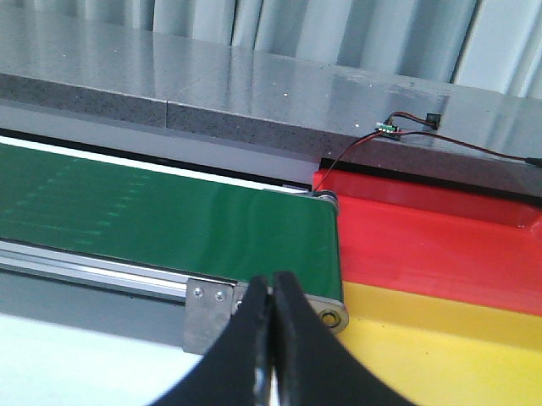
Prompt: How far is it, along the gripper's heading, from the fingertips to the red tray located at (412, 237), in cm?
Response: 37.1 cm.

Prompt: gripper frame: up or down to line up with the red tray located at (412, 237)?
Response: Down.

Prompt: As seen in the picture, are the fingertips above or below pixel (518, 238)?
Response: Below.

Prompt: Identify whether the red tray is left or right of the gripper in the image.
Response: Right.

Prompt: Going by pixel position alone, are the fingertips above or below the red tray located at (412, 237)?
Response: Below.

